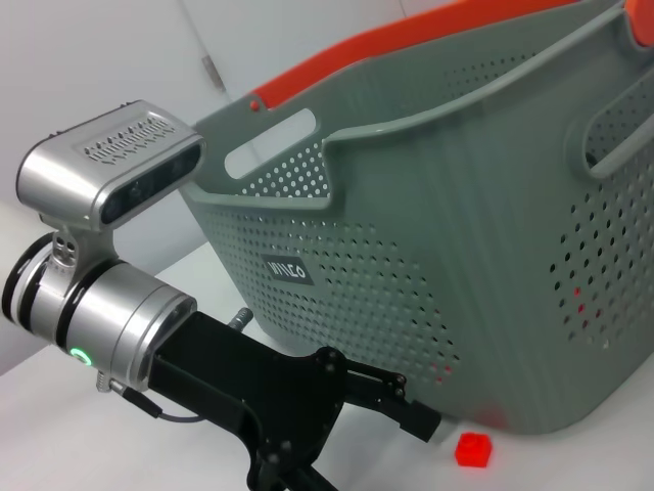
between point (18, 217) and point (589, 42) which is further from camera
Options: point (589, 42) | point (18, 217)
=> point (18, 217)
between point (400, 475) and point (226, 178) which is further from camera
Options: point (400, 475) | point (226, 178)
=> point (226, 178)
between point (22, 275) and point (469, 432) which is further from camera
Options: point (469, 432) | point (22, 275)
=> point (469, 432)
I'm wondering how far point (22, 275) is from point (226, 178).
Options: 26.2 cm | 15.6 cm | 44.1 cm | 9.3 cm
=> 26.2 cm
